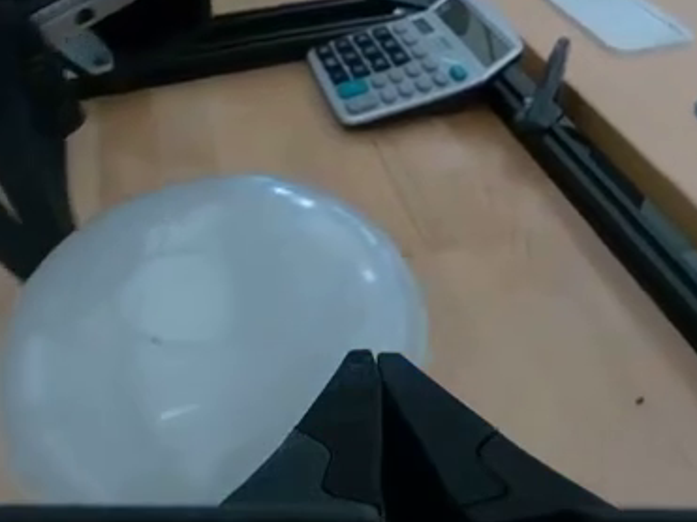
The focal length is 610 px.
[request] Is the point at 258,288 nearer the camera than the point at 181,34, or is it the reverse?
[reply] point at 258,288
[request] Is the point at 211,350 nearer the camera than the point at 510,417, or is it the reverse?
[reply] point at 211,350
[request] Is the point at 247,322 nearer the camera than the point at 557,412, or is it the reverse?
[reply] point at 247,322
